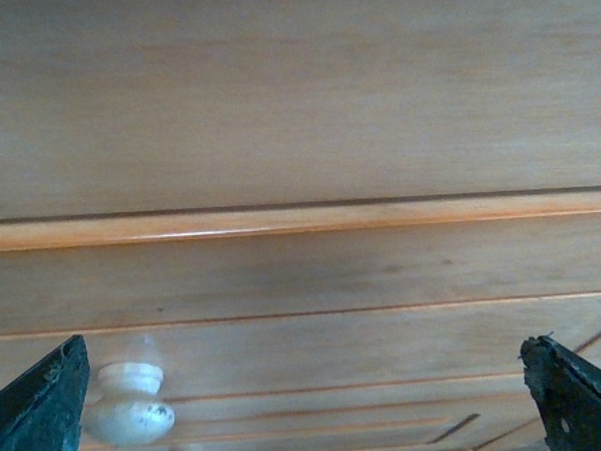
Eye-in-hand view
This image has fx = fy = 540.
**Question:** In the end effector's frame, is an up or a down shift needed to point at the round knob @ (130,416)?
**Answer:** down

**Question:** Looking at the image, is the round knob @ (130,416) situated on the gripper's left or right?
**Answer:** left

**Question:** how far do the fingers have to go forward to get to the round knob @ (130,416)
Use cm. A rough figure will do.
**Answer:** 2

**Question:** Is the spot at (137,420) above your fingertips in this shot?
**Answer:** no

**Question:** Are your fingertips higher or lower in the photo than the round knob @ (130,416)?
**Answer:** higher

